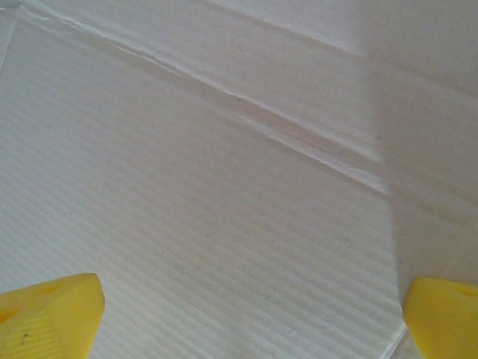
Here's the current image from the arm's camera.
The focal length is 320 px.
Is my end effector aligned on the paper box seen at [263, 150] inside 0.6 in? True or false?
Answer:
false
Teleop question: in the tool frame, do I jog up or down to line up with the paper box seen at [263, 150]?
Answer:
up
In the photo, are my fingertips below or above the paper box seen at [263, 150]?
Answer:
below
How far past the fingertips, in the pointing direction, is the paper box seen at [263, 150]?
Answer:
1.1 in
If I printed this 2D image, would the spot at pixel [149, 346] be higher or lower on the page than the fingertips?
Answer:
lower
